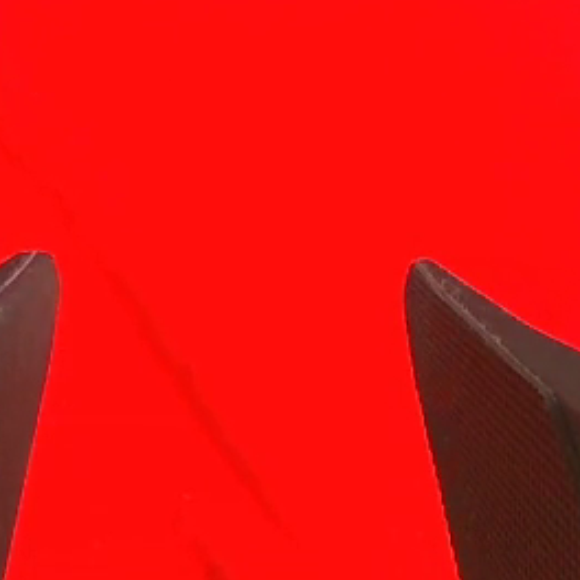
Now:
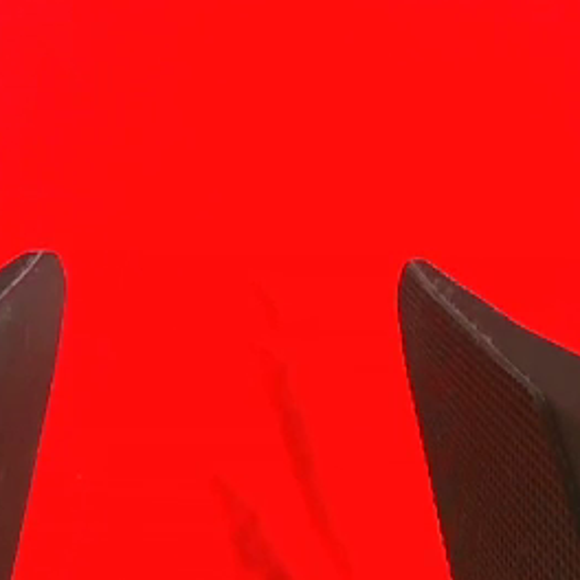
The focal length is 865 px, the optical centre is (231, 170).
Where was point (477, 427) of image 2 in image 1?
on the gripper
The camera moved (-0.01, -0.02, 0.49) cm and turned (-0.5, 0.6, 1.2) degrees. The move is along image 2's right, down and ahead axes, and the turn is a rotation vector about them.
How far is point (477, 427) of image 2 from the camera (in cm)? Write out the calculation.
Same point in image 1: it moves with the camera, so can't triangulate
Depth ≈ 10.1 cm
